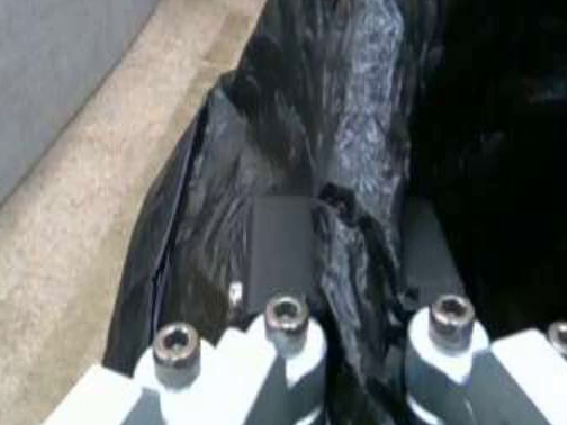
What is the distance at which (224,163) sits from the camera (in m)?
0.14

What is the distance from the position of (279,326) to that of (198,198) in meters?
0.06

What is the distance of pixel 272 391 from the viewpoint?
0.280 ft

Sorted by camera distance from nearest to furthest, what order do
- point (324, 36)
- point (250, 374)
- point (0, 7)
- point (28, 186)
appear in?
point (250, 374), point (324, 36), point (0, 7), point (28, 186)

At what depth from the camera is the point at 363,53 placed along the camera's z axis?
0.12 meters

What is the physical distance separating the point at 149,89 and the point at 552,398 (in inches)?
30.24

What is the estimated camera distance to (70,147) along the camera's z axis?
2.288 feet

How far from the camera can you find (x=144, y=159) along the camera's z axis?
0.69 meters

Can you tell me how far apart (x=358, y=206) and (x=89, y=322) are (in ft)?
1.59

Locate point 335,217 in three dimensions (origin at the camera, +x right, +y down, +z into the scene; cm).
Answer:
(1.0, 0.1, 10.6)

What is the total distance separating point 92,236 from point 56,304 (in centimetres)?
7.8

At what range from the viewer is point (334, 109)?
114 mm

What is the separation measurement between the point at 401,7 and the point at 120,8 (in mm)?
763

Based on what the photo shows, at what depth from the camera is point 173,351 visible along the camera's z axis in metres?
0.09

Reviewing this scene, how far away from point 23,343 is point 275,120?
0.46 meters

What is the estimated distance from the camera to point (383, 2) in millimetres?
120

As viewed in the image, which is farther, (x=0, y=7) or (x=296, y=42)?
(x=0, y=7)

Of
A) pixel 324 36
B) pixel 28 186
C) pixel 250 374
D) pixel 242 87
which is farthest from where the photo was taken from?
pixel 28 186

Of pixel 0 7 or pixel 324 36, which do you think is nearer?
pixel 324 36

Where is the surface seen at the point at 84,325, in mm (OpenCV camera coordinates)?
(-191, 81, 533)

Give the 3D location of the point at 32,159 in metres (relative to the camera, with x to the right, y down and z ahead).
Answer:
(-0.299, -0.048, 0.652)

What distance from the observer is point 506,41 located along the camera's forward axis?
0.579 feet
